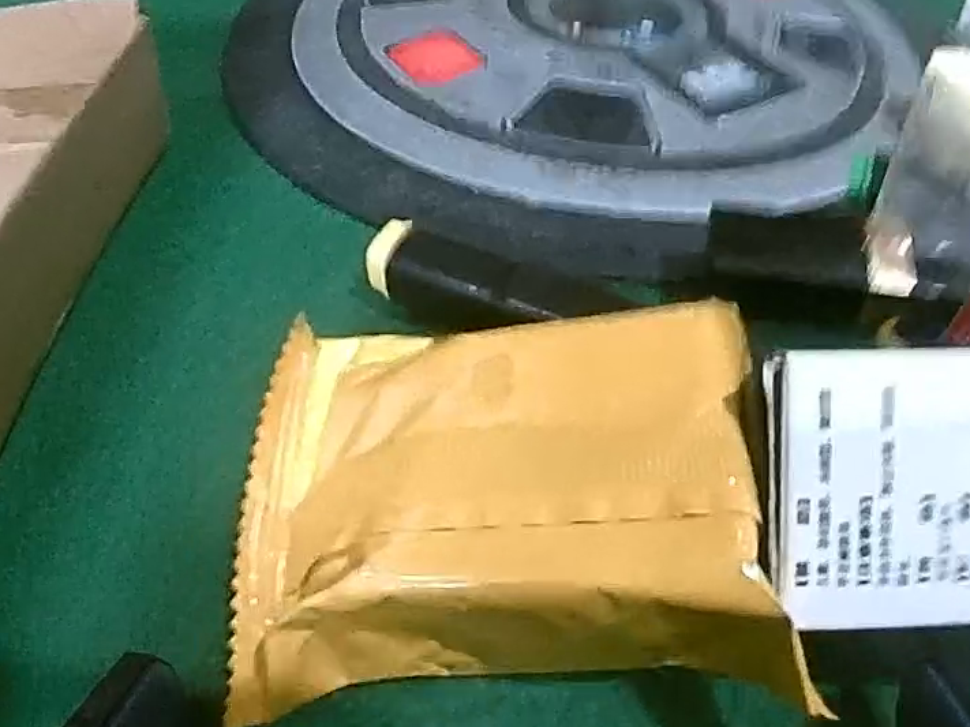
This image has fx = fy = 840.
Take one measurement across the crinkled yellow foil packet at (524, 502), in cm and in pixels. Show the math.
Actual size ≈ 5.1 cm
Edges: (520, 328), (528, 673)
Size in pixels = sqrt((528 - 520)^2 + (673 - 328)^2) = 345 px
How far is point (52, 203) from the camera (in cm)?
14.6
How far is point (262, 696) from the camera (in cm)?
11.4
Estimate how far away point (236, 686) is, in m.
0.113
